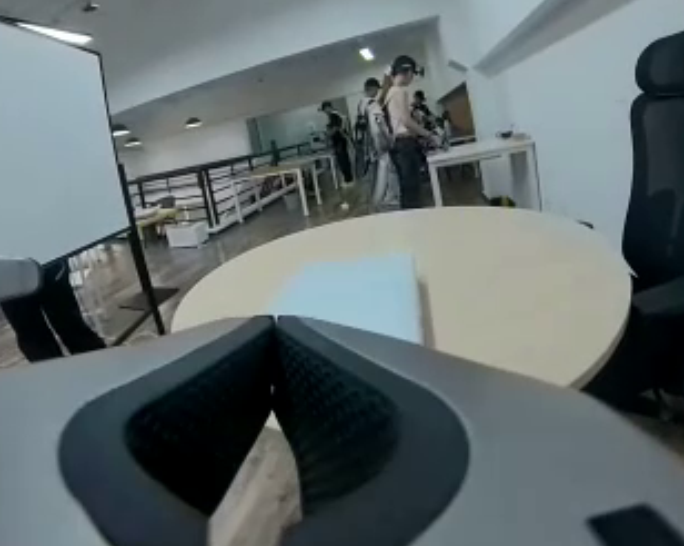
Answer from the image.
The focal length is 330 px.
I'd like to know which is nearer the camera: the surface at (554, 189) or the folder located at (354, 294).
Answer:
folder located at (354, 294)
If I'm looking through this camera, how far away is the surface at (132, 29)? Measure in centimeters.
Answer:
342.0
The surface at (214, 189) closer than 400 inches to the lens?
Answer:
yep
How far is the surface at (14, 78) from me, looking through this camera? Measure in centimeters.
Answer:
67.2
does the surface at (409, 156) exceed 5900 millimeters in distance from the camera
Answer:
nope
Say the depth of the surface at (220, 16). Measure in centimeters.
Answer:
318.8
